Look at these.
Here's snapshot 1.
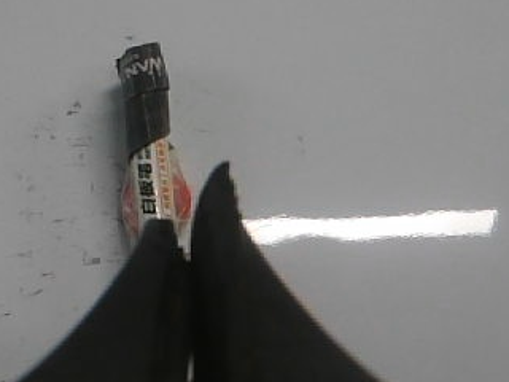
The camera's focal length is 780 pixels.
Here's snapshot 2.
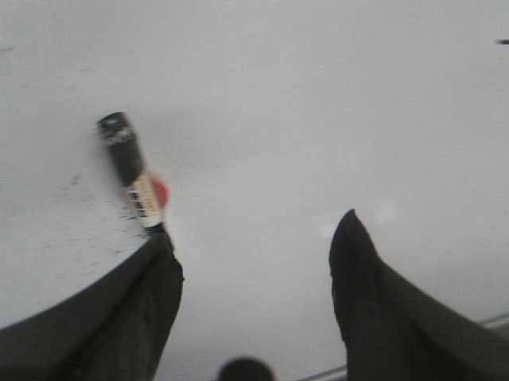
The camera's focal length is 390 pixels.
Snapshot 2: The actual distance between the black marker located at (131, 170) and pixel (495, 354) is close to 0.24 meters.
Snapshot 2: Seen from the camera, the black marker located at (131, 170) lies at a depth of 0.26 meters.
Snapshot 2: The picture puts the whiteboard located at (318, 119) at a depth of 0.30 meters.
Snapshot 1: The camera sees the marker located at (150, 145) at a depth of 0.31 meters.
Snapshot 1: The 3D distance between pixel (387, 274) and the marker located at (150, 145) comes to 0.12 meters.
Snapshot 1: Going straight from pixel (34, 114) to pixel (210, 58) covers 0.08 meters.
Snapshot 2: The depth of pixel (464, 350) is 0.06 meters.
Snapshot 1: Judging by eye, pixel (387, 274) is 0.35 meters from the camera.
